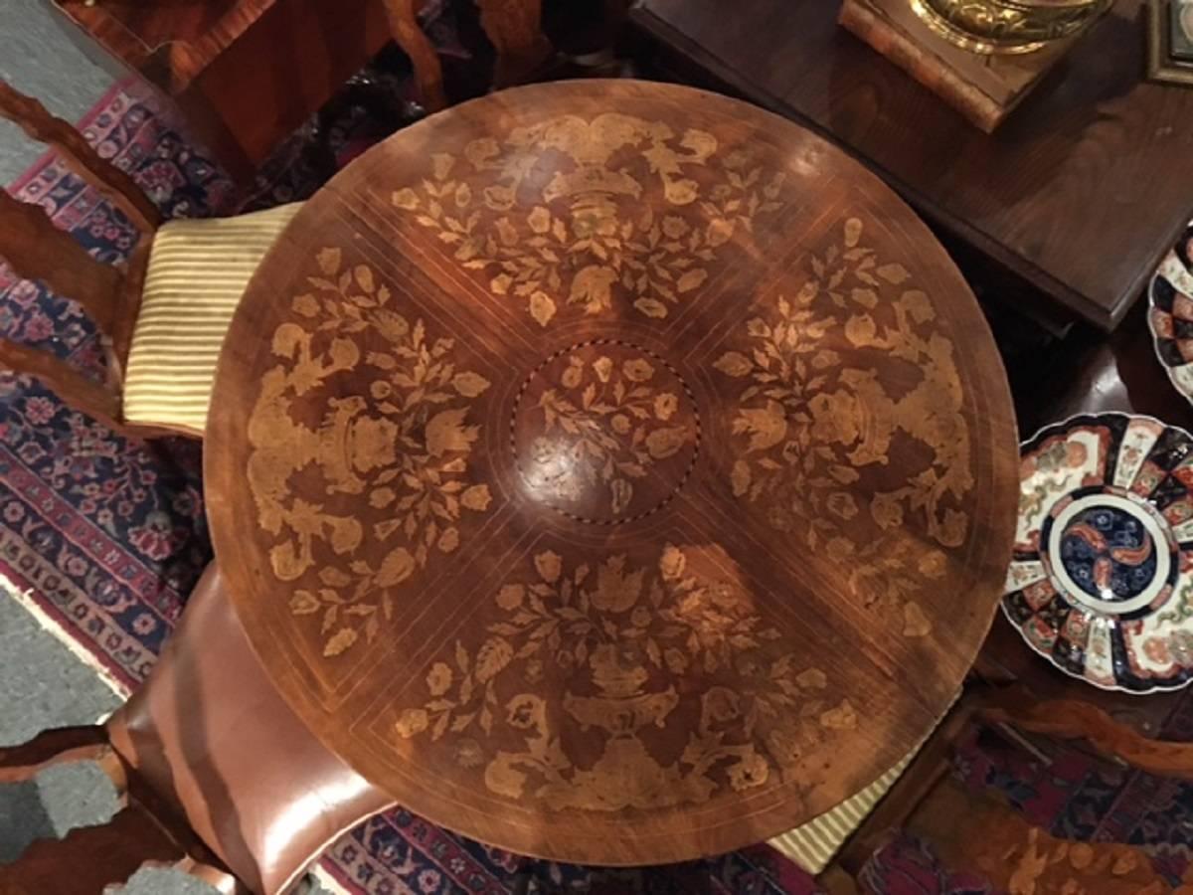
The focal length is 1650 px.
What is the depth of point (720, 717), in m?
2.140
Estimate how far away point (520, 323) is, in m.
2.279
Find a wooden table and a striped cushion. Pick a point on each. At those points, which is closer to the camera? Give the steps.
Wooden table: pixel (609, 469), depth ≈ 222.6 cm
Striped cushion: pixel (191, 311), depth ≈ 257.6 cm
Depths: 222.6 < 257.6
Closer to the camera: wooden table
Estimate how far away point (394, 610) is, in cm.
214.9
